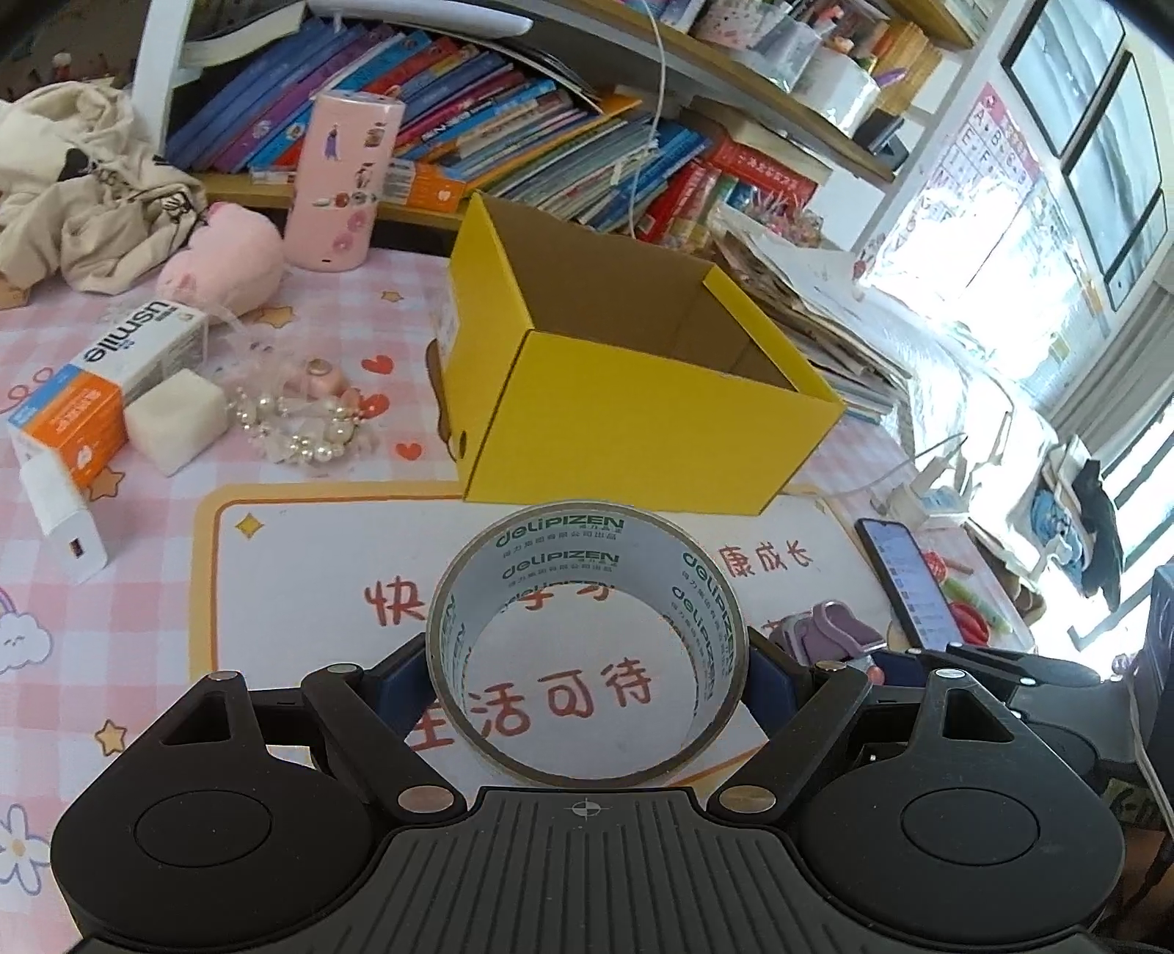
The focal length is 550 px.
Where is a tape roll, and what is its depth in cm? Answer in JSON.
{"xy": [629, 551], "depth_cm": 16.1}
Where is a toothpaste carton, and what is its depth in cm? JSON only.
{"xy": [148, 343], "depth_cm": 23.3}
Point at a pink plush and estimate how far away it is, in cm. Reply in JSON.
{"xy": [230, 266], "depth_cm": 28.8}
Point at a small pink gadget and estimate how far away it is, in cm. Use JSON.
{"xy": [352, 130], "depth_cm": 33.3}
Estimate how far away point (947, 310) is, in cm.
138.2
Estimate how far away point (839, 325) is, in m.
0.550
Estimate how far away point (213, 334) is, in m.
0.313
